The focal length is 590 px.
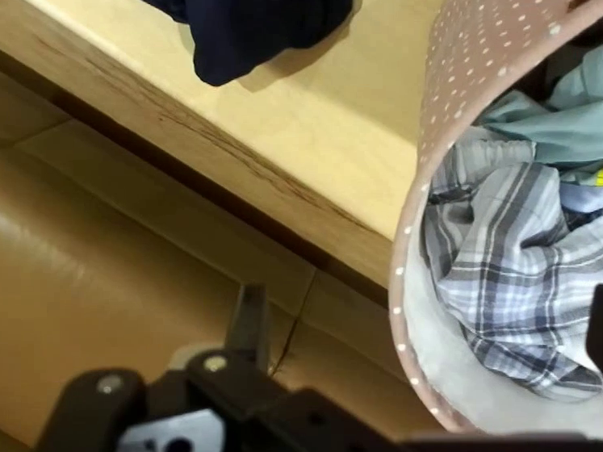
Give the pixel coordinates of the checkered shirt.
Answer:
(552, 263)

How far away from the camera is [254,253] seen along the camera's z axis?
3.771ft

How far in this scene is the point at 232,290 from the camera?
3.371 feet

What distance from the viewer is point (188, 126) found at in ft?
4.233

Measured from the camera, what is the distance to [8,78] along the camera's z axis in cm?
119.8

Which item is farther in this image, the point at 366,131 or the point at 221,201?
the point at 221,201

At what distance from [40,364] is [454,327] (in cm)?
83.8

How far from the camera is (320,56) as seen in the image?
731mm

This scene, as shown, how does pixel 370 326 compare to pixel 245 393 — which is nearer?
pixel 245 393

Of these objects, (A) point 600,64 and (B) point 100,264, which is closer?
(A) point 600,64

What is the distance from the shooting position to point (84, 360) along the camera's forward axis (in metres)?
1.009

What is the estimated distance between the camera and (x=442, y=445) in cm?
9.3

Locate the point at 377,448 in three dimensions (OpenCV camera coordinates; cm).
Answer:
(1.1, 3.2, 8.4)

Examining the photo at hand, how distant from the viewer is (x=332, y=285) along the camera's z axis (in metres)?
1.207

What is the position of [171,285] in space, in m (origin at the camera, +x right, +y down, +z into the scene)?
(-0.210, 0.097, 0.964)

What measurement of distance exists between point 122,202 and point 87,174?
0.082 meters

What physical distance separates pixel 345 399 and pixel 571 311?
0.615 m

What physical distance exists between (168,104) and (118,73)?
0.399 ft
